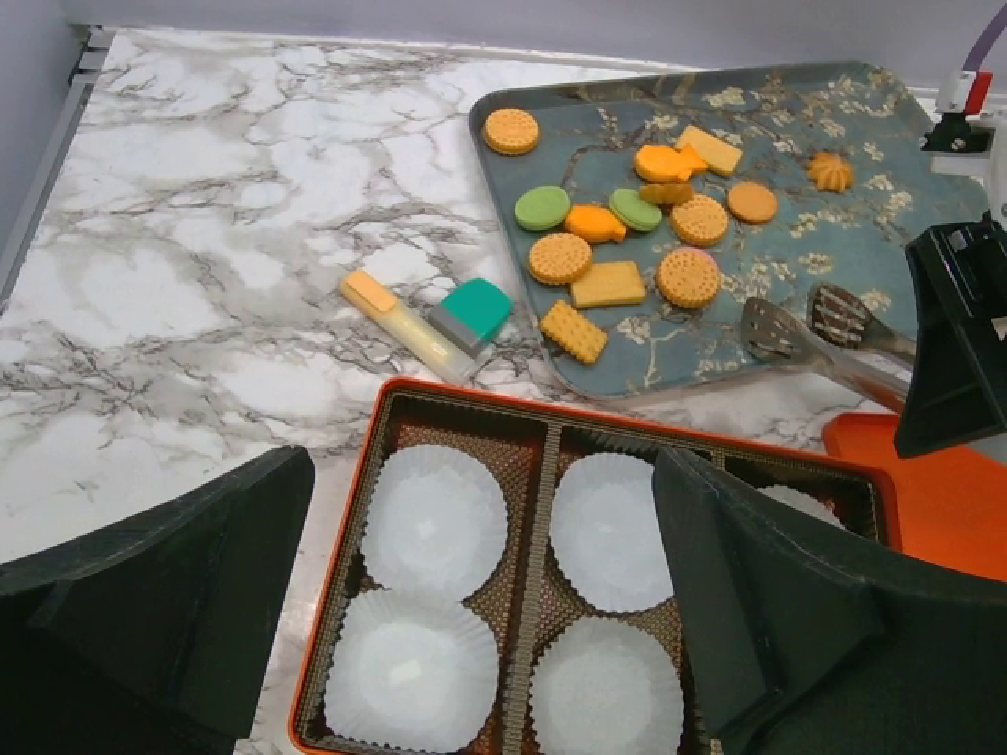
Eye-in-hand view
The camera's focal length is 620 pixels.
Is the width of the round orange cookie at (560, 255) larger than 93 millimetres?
Nope.
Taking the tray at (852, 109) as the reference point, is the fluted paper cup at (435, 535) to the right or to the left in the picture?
Left.
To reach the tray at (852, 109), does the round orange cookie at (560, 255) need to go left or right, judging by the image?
Right.
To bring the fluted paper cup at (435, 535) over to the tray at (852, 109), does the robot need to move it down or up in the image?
Up.
